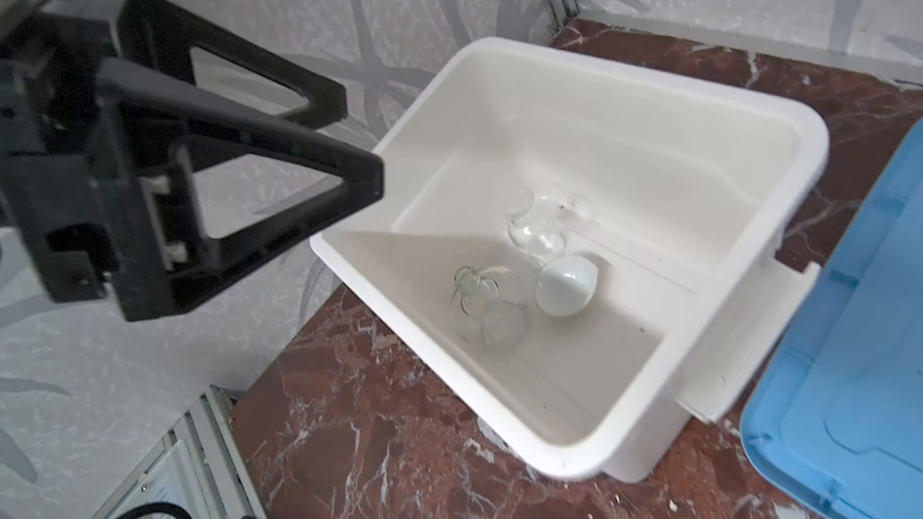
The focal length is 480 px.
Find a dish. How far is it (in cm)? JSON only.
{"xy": [566, 288], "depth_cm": 48.1}
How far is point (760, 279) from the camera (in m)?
0.259
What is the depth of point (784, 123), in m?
0.265
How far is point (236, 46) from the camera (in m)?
0.200
